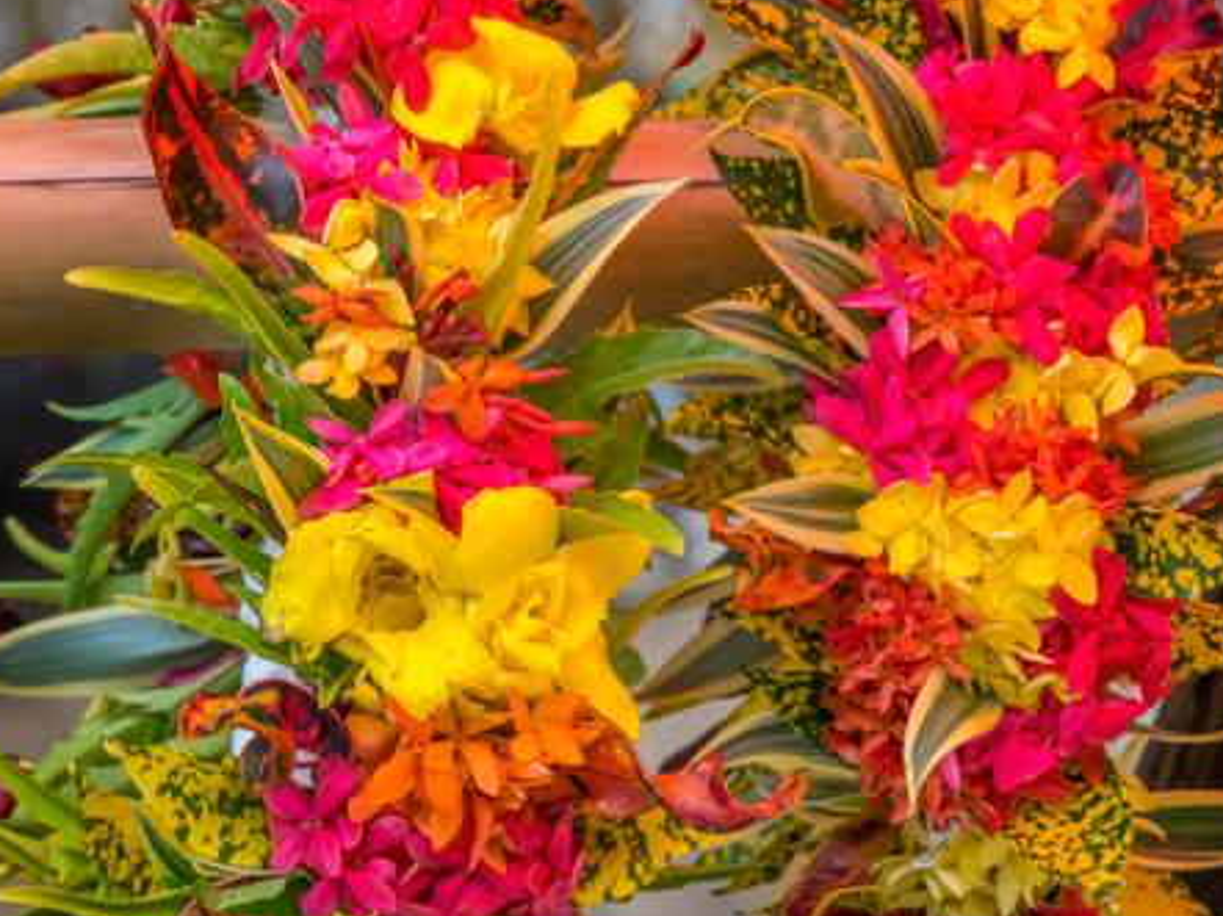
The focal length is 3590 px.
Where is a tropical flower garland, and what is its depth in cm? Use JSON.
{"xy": [333, 535], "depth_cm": 77.6}
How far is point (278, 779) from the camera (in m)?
0.802
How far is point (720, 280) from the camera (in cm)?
86.4
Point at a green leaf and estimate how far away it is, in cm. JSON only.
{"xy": [78, 654], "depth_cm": 88.7}
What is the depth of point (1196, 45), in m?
0.848
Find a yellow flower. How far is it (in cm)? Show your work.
Pixel: (457, 601)
Opposite edges: (269, 579), (604, 615)
Span in pixels = sqrt((604 - 269)**2 + (615 - 579)**2) = 337 px
Physical span ~ 7.3 cm
Distance = focal length * physical span / span in pixels = 3590 * 7.3 / 337 = 77.8 cm
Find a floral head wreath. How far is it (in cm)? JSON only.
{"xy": [975, 419], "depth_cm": 82.7}
